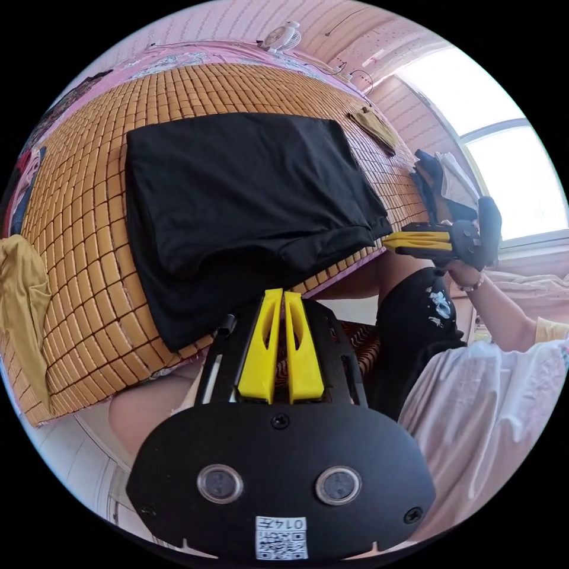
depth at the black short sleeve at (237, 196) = 20.1 cm.
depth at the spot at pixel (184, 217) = 16.9 cm.
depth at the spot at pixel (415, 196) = 48.5 cm.
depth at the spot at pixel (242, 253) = 19.8 cm.
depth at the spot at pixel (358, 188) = 30.9 cm.
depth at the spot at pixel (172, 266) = 16.2 cm.
